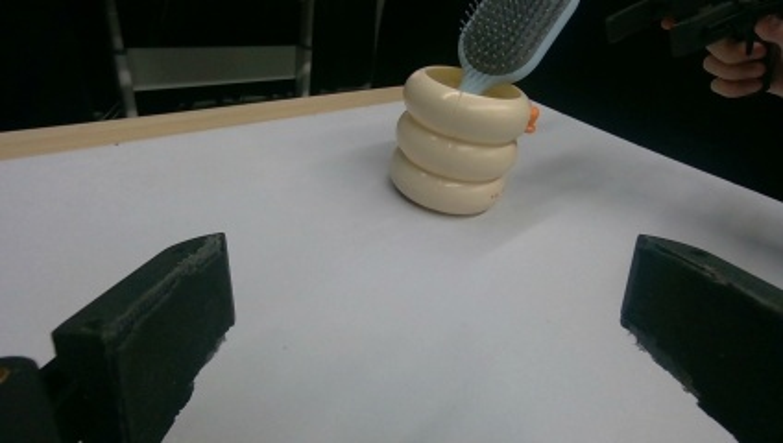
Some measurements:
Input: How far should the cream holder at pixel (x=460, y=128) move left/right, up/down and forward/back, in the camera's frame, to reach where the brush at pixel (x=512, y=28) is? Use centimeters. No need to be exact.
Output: 4 cm to the right, 8 cm up and 2 cm forward.
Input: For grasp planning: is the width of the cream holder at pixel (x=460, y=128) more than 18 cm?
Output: No.
